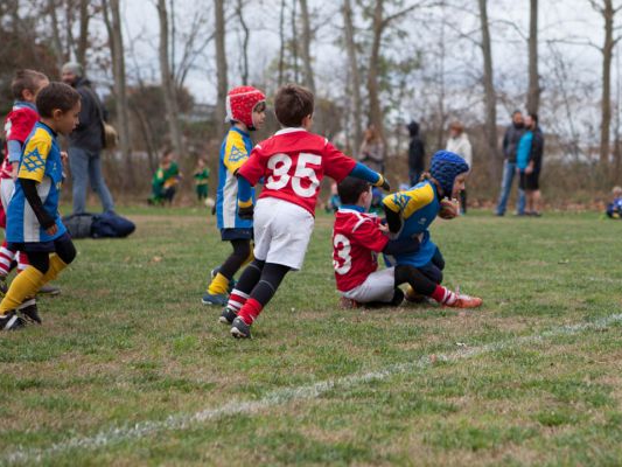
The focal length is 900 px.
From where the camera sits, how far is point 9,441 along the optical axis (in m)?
3.17

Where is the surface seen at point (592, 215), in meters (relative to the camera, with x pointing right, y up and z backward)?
(5.94, 0.38, -18.94)

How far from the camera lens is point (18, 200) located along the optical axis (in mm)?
5518

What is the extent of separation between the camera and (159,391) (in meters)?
3.90

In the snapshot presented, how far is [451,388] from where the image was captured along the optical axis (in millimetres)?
3860

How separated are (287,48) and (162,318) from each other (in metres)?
38.3

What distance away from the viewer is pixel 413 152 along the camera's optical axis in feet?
63.9

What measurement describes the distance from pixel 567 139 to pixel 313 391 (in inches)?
907

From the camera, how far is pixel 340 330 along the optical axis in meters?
5.38

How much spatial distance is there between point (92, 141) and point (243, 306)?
26.4 ft

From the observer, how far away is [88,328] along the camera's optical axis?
5.57 metres

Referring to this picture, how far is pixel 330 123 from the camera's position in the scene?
42.6 metres

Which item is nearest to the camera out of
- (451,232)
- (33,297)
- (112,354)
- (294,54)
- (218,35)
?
(112,354)

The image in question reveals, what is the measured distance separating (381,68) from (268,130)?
9462mm

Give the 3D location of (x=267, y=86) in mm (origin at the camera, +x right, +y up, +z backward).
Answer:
(-2310, 7838, -47967)

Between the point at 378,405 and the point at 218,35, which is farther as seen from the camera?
the point at 218,35

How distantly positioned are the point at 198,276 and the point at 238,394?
463 centimetres

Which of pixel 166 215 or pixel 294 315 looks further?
pixel 166 215

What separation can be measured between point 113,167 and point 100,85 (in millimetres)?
11988

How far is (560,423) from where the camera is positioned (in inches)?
131

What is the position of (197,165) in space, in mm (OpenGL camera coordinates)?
(-3461, 2087, -27404)

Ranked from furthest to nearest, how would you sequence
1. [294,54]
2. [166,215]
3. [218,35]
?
[294,54]
[218,35]
[166,215]

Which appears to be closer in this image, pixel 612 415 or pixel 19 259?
pixel 612 415
